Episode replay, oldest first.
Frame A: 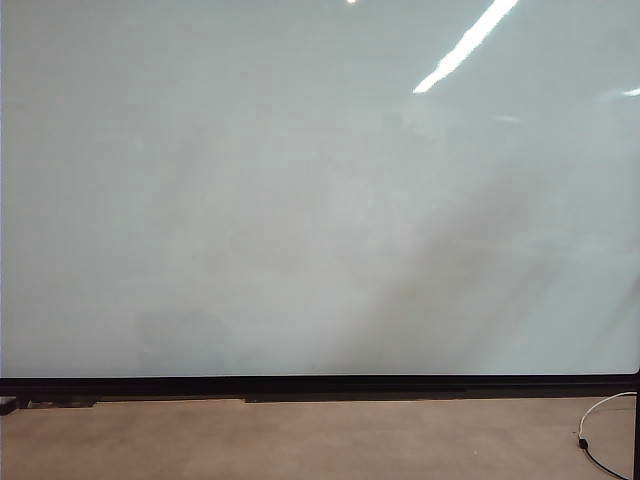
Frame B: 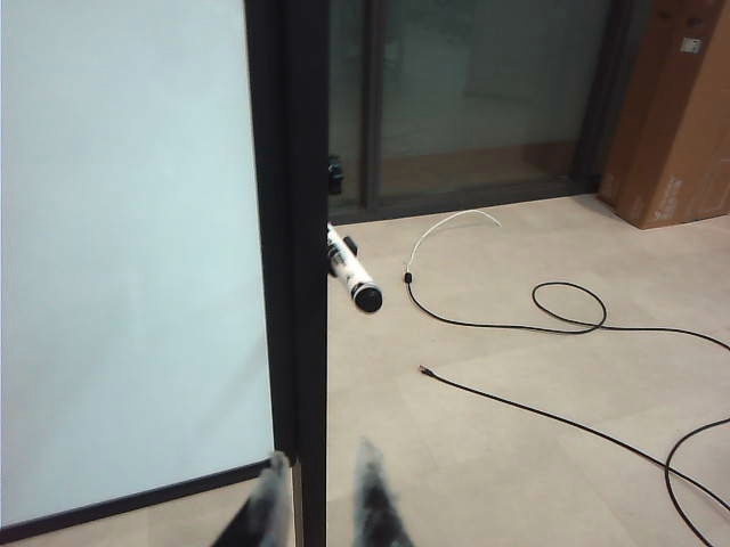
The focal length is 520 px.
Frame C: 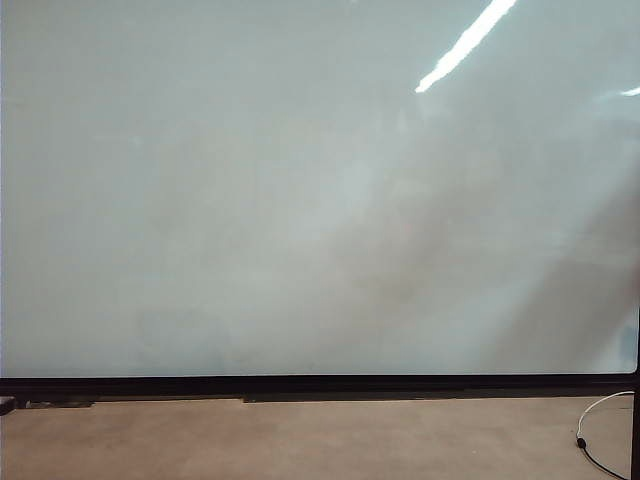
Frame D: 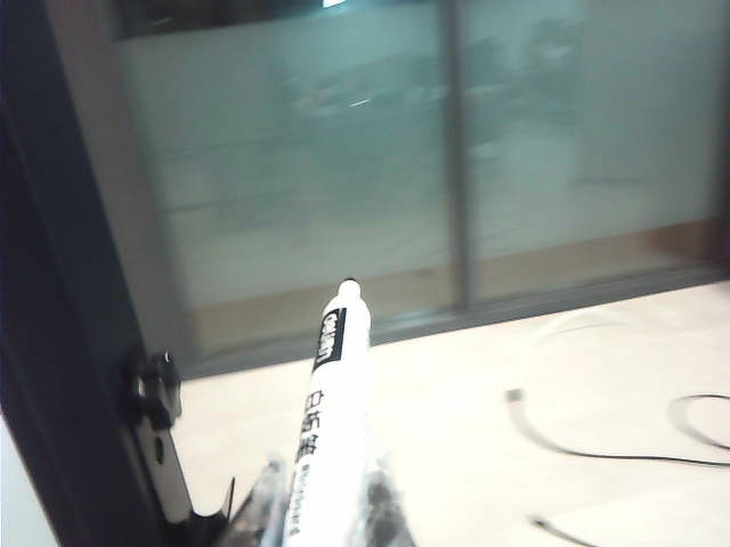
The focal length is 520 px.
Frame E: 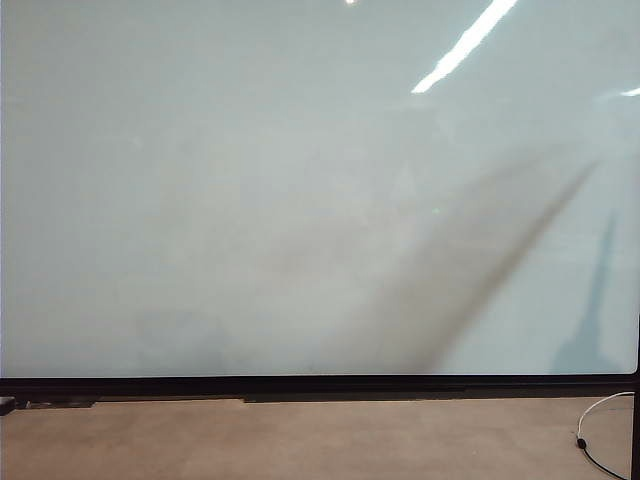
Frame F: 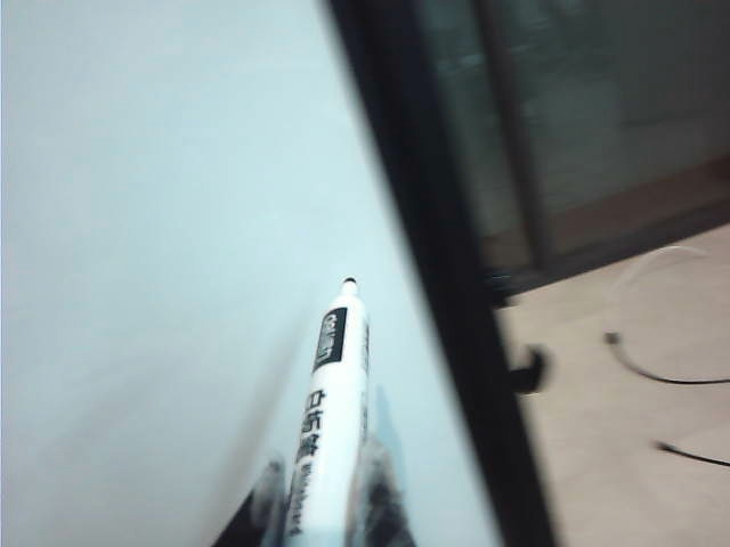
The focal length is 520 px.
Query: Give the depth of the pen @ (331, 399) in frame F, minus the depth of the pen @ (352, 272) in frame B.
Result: -0.16 m.
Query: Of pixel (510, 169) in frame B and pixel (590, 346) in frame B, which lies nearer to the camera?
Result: Pixel (590, 346) in frame B.
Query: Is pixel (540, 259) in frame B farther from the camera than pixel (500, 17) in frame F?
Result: Yes.
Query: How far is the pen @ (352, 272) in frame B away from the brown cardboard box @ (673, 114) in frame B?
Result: Roughly 2.29 m.
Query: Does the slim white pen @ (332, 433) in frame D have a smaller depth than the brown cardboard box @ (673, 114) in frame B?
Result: Yes.
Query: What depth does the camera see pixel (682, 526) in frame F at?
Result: Roughly 1.02 m.
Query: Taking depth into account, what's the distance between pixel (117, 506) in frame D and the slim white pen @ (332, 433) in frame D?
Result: Roughly 0.09 m.
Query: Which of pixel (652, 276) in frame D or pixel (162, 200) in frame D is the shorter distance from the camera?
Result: Pixel (162, 200) in frame D.
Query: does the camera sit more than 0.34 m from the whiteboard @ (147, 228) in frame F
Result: No.
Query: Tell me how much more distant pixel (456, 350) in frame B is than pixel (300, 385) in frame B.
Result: Roughly 1.17 m.
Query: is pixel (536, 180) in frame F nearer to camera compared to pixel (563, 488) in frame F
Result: No.
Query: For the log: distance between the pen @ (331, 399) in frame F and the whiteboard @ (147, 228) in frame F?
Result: Roughly 0.16 m.
